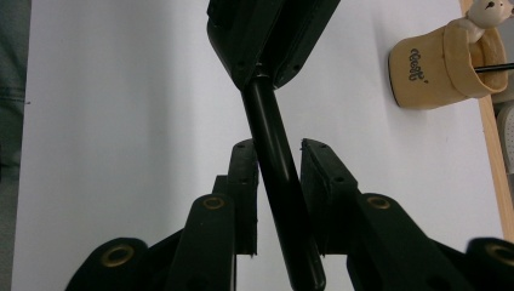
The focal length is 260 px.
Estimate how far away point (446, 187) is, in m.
0.310
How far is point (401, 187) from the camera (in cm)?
27.5
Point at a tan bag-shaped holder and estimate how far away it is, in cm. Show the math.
Position in the image: (434, 58)
Endpoints: (438, 28), (455, 102)
Size in the image = √((455 - 438)² + (102 - 28)²) = 76 px
True size ≈ 7.2 cm
Distance from the camera = focal length · true size / size in the image = 260 · 7.2 / 76 = 24.6 cm
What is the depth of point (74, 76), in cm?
16.1
